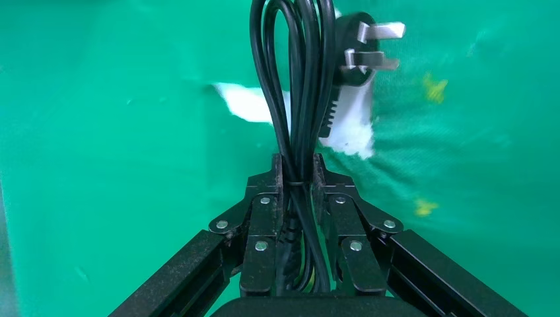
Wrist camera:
Prompt: which is nearer, the plug at (360, 57) or point (419, 179)
Response: plug at (360, 57)

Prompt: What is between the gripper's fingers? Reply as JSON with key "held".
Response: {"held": "bundled black cable"}

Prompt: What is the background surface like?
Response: It is a shiny green surface with a white patch and a few small yellow marks.

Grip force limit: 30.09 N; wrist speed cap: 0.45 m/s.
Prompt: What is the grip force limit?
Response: 30.09 N

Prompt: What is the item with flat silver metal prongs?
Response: A power plug

